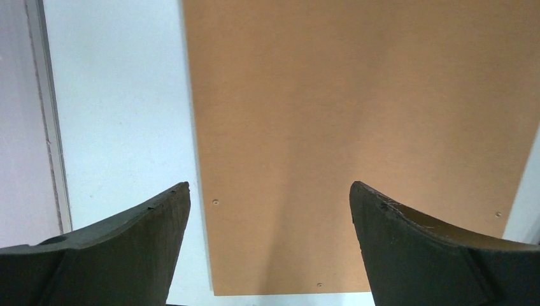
### Is the metal rail at pixel (48, 115) sitting left or right of the fingertips?
Left.

### What's the approach distance from the fingertips to the metal rail at pixel (48, 115)? [metres]
0.095 meters.

